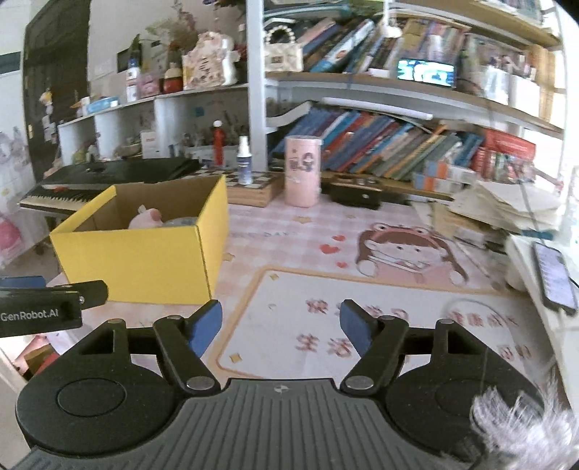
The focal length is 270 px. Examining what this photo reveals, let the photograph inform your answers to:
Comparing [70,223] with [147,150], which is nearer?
[70,223]

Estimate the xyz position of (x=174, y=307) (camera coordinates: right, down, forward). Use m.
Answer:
(-0.141, 0.089, 0.334)

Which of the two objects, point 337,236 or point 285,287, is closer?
point 285,287

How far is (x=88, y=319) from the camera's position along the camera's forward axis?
0.979 feet

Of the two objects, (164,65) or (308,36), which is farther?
(164,65)

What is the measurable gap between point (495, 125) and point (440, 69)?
32.6 centimetres

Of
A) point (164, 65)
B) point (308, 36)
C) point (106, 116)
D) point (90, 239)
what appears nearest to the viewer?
point (90, 239)

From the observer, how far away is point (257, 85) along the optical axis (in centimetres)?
62.7

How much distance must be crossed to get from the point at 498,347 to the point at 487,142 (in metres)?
0.64

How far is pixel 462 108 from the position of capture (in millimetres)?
625

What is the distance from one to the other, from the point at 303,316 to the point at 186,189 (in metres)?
0.31

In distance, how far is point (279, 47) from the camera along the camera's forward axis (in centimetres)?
57.5

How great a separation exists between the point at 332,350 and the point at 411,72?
0.66 m

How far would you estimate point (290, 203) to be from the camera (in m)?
0.64

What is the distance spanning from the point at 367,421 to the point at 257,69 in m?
0.74

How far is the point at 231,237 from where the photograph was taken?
50.0cm

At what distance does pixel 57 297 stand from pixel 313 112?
29.51 inches

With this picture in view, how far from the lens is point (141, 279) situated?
31.4cm

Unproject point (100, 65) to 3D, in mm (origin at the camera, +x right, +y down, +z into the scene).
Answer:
(-983, -962, 995)

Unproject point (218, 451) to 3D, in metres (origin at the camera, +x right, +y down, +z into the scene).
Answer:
(-0.011, 0.037, 0.036)

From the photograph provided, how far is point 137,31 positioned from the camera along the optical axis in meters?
0.86

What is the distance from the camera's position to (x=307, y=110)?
67.3 cm

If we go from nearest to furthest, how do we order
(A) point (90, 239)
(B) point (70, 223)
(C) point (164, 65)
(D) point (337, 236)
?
(A) point (90, 239) → (B) point (70, 223) → (D) point (337, 236) → (C) point (164, 65)
